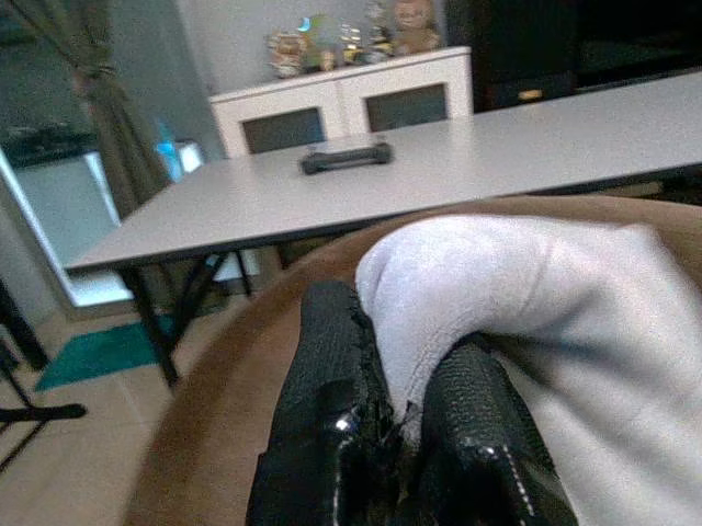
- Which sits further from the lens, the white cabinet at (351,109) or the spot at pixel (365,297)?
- the white cabinet at (351,109)
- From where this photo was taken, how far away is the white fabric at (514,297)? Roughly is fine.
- approx. 7 cm
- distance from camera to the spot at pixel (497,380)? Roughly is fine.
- approx. 6 cm
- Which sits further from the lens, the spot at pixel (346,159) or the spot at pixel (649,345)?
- the spot at pixel (346,159)
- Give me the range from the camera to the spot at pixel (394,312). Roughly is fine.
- approx. 7 cm
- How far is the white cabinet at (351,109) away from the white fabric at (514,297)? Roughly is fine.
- approx. 120 cm
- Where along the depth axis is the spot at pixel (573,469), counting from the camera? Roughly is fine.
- approx. 8 cm
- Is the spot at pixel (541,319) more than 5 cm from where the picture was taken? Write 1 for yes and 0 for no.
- 1
